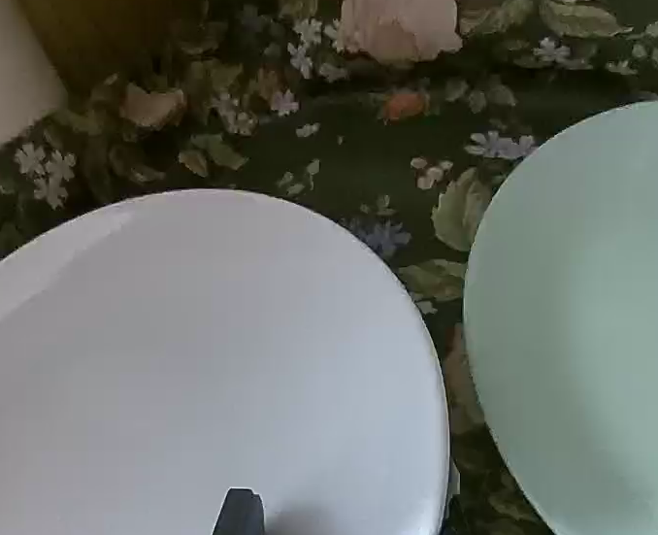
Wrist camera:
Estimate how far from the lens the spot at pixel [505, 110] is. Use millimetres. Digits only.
224
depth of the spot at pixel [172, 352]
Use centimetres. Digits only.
15.9
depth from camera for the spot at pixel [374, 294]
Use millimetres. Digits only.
141
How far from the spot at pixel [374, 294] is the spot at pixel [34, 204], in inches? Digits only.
5.7
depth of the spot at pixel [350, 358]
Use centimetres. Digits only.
13.4
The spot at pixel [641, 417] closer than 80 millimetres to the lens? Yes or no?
No
